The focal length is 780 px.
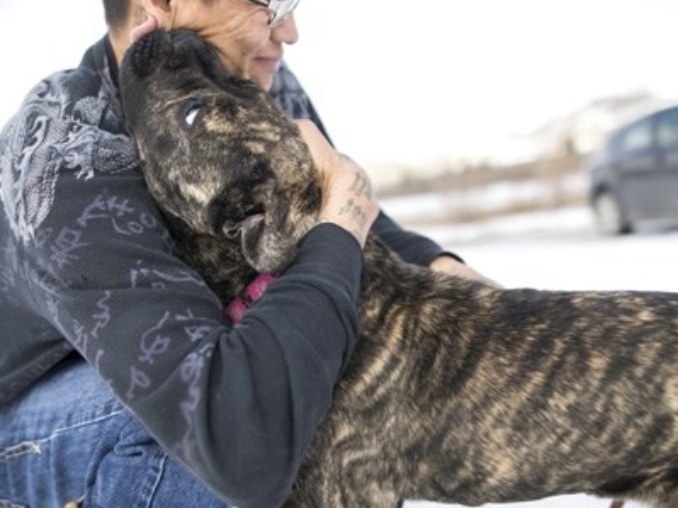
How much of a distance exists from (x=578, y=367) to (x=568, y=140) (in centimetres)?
3470

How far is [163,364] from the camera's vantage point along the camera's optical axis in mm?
1743

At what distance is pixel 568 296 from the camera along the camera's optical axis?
2106 mm

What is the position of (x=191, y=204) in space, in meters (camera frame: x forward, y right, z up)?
(2.06, -0.39, 0.13)

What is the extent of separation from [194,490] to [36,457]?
1.87 ft

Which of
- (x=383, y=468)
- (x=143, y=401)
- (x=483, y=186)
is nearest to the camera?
(x=143, y=401)

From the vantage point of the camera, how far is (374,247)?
2.28 meters

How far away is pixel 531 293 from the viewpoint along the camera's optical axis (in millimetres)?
2172

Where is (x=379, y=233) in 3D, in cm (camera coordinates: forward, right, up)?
(304, 16, 8)

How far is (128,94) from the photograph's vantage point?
217cm

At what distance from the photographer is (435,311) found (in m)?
2.16

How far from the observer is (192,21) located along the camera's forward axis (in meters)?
2.28

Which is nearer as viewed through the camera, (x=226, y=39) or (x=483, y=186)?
(x=226, y=39)

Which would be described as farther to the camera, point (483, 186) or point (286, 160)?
point (483, 186)

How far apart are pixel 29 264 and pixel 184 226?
405 millimetres

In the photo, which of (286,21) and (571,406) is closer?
(571,406)

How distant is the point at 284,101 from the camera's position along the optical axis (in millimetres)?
2985

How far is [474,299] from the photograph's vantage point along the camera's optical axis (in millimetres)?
2183

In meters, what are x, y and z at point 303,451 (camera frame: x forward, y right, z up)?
(1.78, -0.08, -0.44)

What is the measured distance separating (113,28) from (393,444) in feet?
4.97

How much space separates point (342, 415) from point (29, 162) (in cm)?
104

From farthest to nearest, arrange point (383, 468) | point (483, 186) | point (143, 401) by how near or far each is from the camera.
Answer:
point (483, 186) > point (383, 468) > point (143, 401)

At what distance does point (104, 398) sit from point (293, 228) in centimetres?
80
